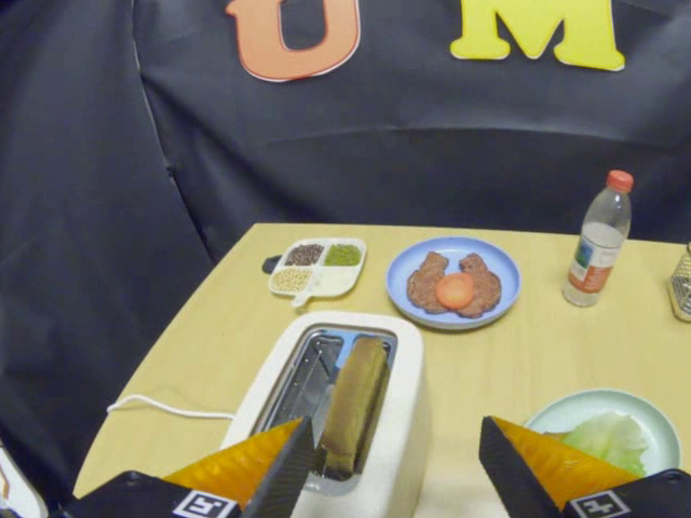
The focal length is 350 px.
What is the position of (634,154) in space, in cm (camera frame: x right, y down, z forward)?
(60.0, -27.4, 51.8)

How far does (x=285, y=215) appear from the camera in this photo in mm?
847

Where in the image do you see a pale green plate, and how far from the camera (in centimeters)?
(640, 409), 24.3 centimeters

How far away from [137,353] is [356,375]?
0.800m

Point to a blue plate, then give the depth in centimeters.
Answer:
[455,319], 45.0 centimeters

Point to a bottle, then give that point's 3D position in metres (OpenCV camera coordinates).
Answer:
[598,241], at (0.319, -0.031, 0.357)

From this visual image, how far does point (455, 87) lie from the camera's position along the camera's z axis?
0.583 metres

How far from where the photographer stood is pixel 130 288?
71.7 centimetres

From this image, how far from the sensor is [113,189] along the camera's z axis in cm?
63.8

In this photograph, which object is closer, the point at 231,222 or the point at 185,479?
the point at 185,479

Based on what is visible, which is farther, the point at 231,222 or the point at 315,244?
the point at 231,222

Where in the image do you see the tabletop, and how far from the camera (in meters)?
(522,355), 0.387 meters

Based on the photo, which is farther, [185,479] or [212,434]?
[212,434]

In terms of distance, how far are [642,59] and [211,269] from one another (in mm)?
1218

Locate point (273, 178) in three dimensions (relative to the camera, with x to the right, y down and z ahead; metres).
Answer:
(-0.172, -0.214, 0.784)

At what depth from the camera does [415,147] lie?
2.238 feet

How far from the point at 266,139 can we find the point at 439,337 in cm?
59.9

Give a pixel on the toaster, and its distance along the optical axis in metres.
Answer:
[338,430], 0.166 metres

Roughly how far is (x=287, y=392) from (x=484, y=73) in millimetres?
683

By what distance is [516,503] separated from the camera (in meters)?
0.076

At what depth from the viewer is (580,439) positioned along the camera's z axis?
249 mm

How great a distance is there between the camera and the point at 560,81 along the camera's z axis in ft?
1.628
